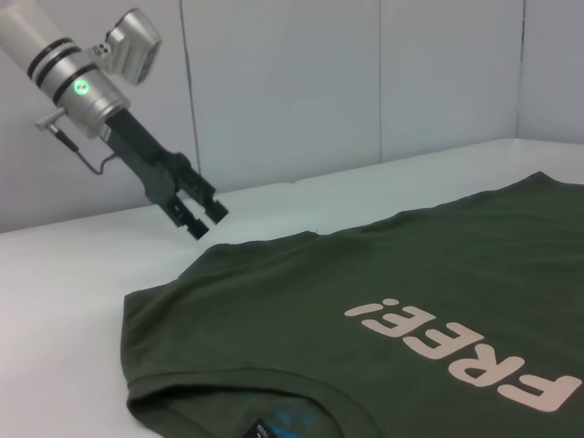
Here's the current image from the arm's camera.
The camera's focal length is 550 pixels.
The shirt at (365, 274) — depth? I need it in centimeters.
52.4 centimeters

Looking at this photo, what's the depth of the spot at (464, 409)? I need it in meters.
0.320 meters

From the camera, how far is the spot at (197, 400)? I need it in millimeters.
344 millimeters

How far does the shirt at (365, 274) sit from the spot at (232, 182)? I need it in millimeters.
485 millimeters

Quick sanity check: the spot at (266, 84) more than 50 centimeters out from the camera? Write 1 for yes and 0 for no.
1

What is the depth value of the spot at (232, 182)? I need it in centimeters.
96.0 centimeters

